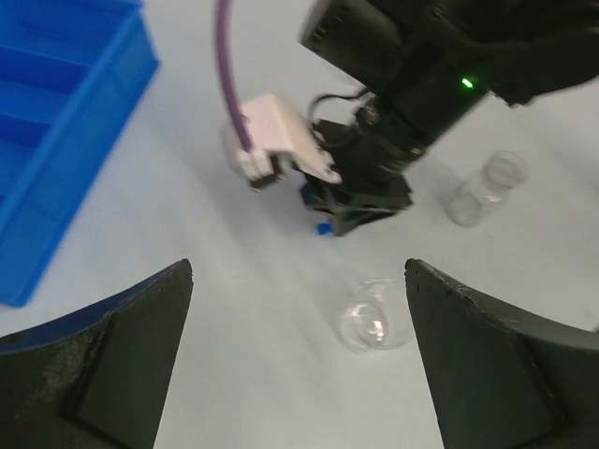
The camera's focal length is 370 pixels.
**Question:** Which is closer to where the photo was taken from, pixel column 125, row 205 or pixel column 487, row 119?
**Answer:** It looks like pixel column 125, row 205 is nearer.

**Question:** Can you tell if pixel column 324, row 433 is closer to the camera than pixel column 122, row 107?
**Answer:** Yes.

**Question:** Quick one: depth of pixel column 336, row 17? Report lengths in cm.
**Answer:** About 19.5 cm from the camera.

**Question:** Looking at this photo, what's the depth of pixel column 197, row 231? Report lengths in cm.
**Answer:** 38.7 cm from the camera.

